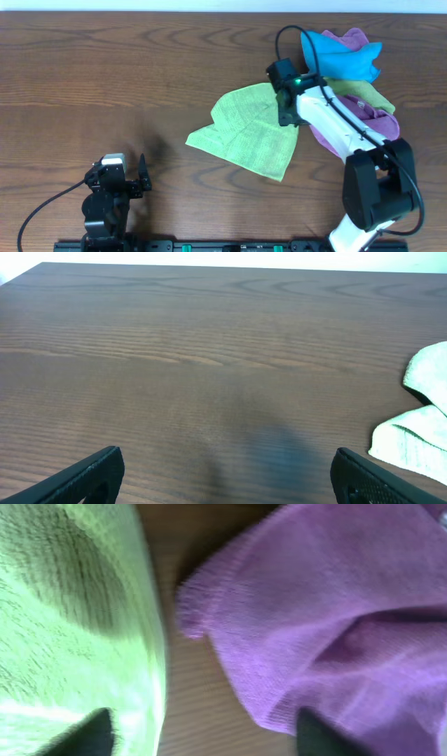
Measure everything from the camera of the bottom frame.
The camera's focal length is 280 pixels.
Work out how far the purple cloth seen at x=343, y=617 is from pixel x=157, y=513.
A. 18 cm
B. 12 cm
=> B
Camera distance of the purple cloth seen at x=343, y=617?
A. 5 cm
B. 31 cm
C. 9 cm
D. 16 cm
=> D
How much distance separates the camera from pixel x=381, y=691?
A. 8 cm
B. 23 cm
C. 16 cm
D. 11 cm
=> B
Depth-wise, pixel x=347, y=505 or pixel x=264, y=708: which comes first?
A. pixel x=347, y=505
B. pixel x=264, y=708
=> A
